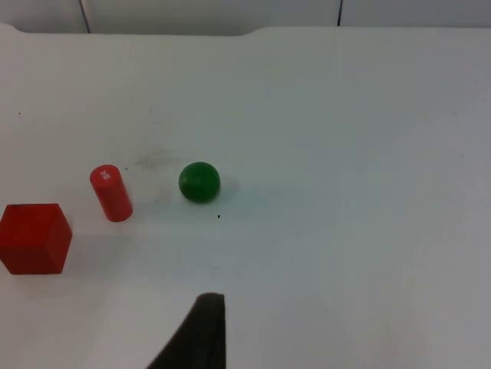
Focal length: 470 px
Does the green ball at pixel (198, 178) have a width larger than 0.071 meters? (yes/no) no
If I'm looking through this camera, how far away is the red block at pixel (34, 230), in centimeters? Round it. 42 centimeters
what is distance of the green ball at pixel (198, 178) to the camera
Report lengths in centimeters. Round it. 48 centimeters
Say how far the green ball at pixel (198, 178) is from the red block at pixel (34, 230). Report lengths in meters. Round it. 0.16 meters
